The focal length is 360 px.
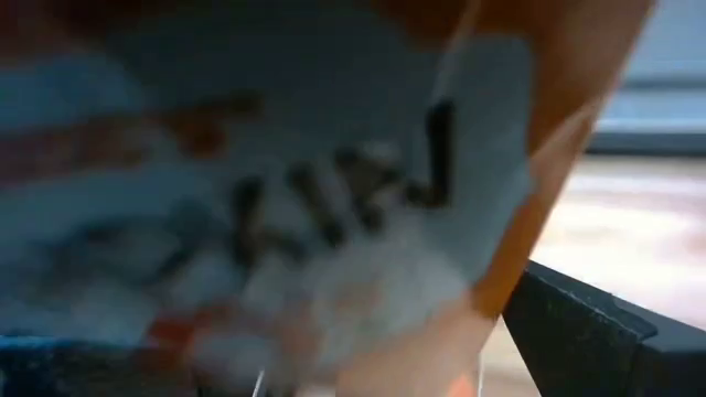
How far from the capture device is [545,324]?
0.080m

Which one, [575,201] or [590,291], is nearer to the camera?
[590,291]

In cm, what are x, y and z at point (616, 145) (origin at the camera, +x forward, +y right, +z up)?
(29.6, 21.7, 4.7)

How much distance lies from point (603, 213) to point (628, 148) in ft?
0.221

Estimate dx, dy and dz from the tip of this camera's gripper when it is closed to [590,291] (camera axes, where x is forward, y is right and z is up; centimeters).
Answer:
(-3.3, 4.0, 0.0)

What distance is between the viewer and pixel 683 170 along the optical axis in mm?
275

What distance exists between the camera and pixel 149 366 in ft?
0.160

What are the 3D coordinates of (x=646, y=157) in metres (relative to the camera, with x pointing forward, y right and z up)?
(0.288, 0.237, 0.036)

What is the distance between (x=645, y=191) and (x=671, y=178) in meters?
0.023

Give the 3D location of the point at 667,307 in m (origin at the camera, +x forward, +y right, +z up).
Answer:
(0.229, 0.202, -0.069)

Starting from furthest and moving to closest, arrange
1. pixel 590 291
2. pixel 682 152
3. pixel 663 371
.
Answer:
pixel 682 152 → pixel 590 291 → pixel 663 371

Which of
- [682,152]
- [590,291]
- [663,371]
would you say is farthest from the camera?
[682,152]

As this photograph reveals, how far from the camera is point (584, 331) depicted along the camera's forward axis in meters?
0.068

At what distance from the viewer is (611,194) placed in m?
0.278

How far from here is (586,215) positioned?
27.4cm

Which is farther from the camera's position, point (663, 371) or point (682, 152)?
point (682, 152)

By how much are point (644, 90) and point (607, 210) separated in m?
0.127

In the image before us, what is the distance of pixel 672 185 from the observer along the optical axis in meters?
0.271

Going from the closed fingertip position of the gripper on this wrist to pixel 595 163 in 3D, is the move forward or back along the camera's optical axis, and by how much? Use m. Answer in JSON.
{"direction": "forward", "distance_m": 0.185}

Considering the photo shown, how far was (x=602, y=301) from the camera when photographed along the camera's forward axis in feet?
0.235

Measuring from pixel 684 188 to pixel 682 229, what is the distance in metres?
0.038

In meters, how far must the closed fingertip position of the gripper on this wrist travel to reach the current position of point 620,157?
0.284

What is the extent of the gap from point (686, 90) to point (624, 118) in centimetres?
6.0

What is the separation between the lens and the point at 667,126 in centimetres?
28.5
